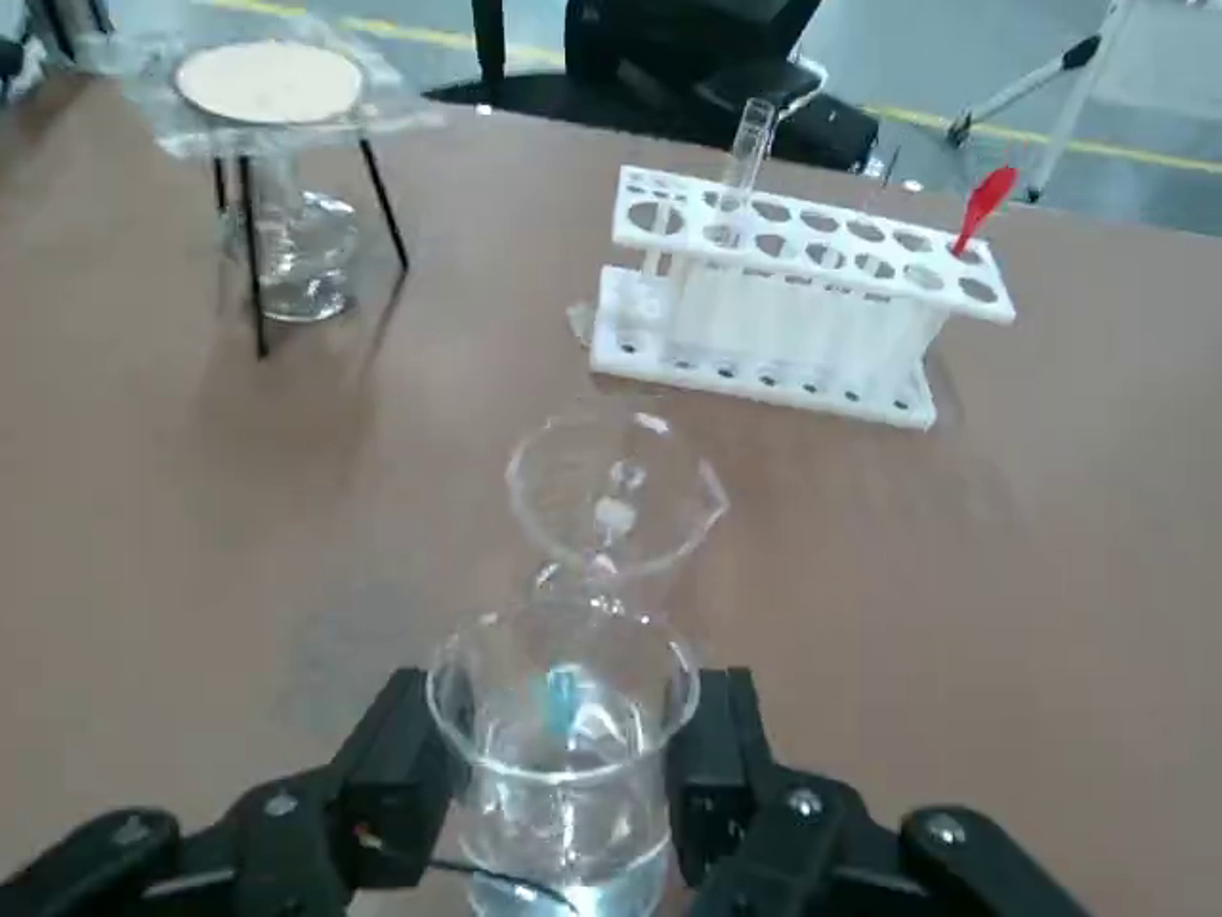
- How far from the camera would you say the round-topped stand is?
- 347 millimeters
- Quick one: is the white holed rack under 50 millimeters wide?
- No
- From end to end, how long is the white holed rack?
- 213 millimeters
- Tell me the distance from the viewpoint to the white holed rack.
- 470 millimeters
- Length of the straight line joining the white holed rack seen at (762, 362) and the round-topped stand seen at (266, 86)?
- 308 millimeters
